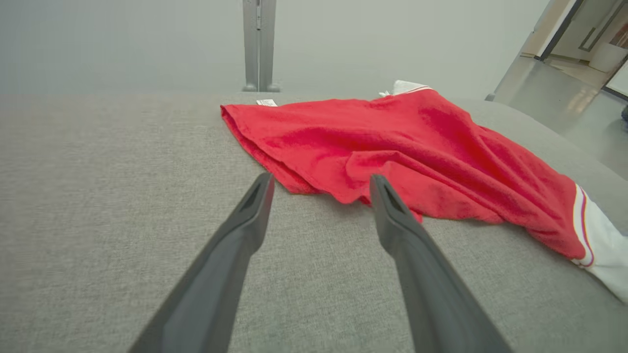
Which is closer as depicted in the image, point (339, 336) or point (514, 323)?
point (339, 336)

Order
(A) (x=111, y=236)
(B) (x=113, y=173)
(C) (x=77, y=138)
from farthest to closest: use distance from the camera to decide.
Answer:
(C) (x=77, y=138) → (B) (x=113, y=173) → (A) (x=111, y=236)

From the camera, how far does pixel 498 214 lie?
234mm

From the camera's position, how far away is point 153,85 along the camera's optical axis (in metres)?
0.62

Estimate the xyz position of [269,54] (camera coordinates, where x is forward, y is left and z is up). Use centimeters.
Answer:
(65.7, 12.3, 31.5)

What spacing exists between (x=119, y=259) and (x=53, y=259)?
0.145 ft

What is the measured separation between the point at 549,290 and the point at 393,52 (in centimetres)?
73.3

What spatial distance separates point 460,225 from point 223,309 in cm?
23.9

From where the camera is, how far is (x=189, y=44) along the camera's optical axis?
0.59m

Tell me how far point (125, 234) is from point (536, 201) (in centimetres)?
39.3

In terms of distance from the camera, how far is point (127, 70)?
0.58m

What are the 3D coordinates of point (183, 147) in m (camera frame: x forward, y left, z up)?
(0.251, 0.137, 0.022)

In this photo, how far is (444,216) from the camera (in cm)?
23.2

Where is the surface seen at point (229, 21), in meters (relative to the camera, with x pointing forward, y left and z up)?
(0.580, 0.206, 0.362)

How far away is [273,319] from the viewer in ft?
0.50

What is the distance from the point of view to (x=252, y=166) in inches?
9.63

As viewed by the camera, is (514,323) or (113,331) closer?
(113,331)

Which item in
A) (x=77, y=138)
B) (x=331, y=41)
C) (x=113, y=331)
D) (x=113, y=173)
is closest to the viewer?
(x=113, y=331)

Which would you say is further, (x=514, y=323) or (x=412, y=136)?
(x=412, y=136)

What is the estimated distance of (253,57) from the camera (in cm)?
65.2

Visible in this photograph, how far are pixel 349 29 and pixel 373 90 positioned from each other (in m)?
0.22

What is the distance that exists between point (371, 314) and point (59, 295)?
203 mm

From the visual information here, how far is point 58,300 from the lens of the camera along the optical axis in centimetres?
13.8
